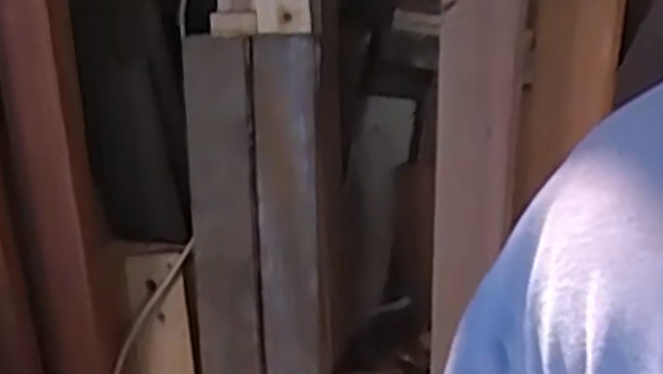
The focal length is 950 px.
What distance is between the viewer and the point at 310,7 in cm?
150.8

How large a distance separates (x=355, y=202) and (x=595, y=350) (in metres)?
1.443

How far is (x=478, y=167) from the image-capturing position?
1.305 metres

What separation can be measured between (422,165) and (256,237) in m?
0.333

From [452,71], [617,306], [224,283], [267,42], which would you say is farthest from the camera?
[224,283]

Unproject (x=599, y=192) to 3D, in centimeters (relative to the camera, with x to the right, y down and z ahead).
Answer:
(7.0, 0.1, 25.4)

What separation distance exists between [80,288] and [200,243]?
0.226 m

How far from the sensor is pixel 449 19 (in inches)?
44.53

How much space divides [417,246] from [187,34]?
59.0cm

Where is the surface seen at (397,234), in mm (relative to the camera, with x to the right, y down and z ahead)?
(115, 83, 1699)

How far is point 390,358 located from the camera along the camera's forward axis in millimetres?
1758

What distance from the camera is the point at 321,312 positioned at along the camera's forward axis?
1679 millimetres

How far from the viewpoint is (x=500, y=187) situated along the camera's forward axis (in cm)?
134.9

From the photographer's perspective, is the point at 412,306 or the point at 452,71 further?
the point at 412,306

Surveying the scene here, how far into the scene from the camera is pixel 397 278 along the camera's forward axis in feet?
5.766

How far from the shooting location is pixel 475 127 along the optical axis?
1.252 m

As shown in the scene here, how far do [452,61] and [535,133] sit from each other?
205 mm

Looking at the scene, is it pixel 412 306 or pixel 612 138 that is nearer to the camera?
pixel 612 138

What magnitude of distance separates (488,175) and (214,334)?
0.533m

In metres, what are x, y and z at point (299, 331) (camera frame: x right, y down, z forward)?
(-0.056, 0.249, 1.659)

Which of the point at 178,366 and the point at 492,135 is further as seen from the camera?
the point at 178,366

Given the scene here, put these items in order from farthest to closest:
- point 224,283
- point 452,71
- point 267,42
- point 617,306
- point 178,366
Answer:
1. point 178,366
2. point 224,283
3. point 267,42
4. point 452,71
5. point 617,306

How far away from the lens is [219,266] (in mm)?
1574
